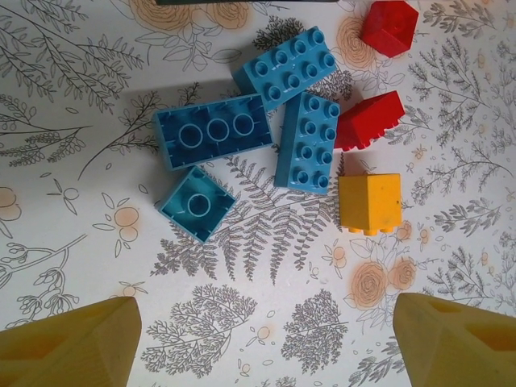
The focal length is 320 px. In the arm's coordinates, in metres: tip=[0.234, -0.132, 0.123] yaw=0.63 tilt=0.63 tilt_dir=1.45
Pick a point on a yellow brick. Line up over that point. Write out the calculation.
Yellow brick: at (370, 204)
Spot straight below the gripper: (186, 250)
Offset right in the image ~ 0.119 m
Offset up in the image ~ 0.024 m
Image right, in the arm's axes = (cos(yaw), sin(yaw)) = (cos(0.63), sin(0.63)) = (0.808, 0.589)
Image up, in the arm's axes = (-sin(yaw), cos(yaw)) = (-0.589, 0.808)
Move = offset right * image right + offset up * image up = 0.119 * (0.808, 0.589) + 0.024 * (-0.589, 0.808) = (0.082, 0.089) m
New position = tip + move = (0.234, -0.132) + (0.082, 0.089) = (0.316, -0.043) m
Length of the move = sqrt(0.082**2 + 0.089**2) = 0.121 m
Lined up to begin with (within 0.02 m)? 0.121 >= 0.02, so no
